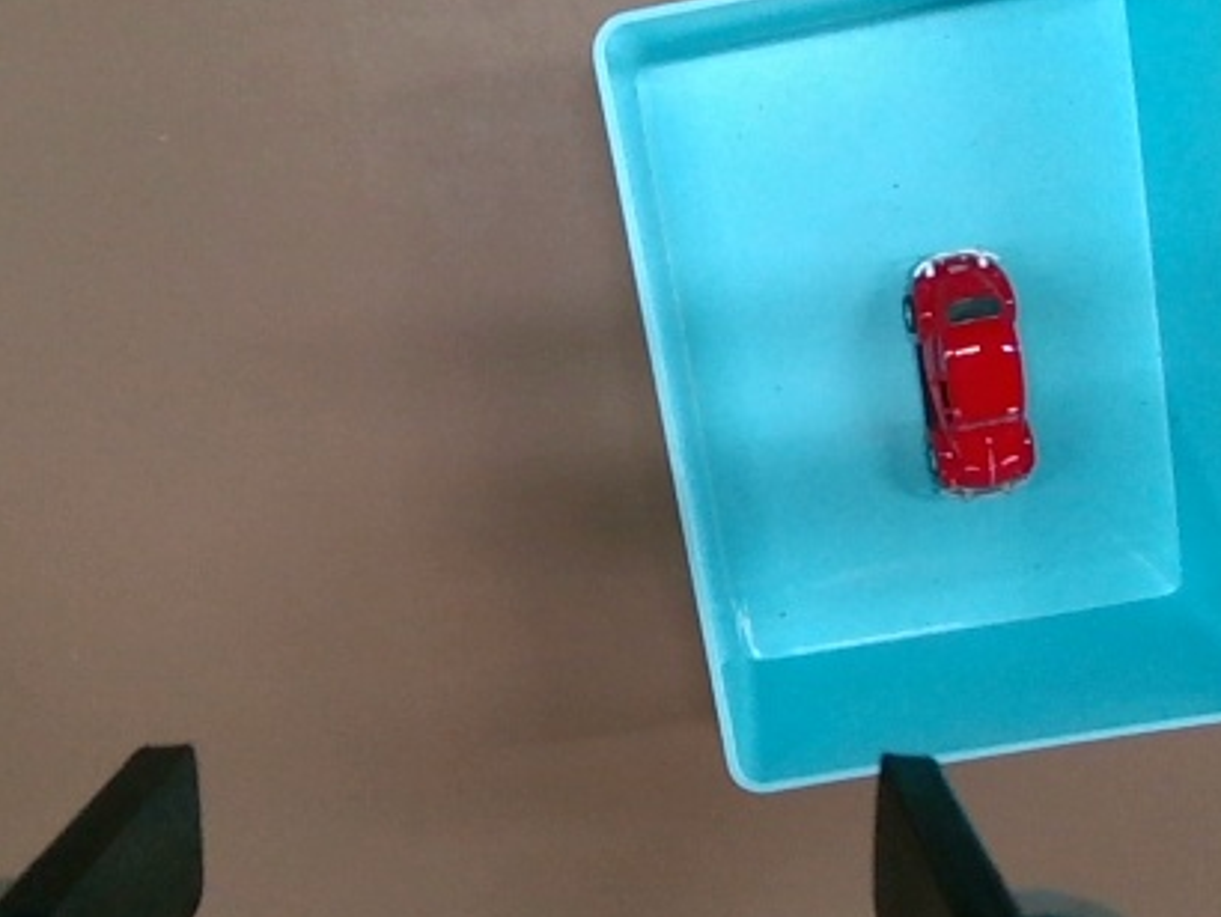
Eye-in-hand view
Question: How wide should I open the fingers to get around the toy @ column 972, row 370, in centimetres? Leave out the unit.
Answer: 4.4

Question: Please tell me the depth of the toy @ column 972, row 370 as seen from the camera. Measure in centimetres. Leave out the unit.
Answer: 49.9

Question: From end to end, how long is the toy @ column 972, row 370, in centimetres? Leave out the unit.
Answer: 10.7

